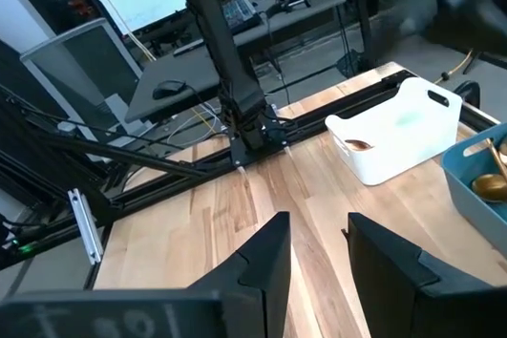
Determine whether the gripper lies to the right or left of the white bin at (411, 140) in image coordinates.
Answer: Left
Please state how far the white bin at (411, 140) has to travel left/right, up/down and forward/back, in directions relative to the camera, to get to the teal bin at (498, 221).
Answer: Right by 3.0 cm; down by 9.8 cm; back by 15.9 cm
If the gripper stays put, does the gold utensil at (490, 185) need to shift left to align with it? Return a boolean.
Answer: True
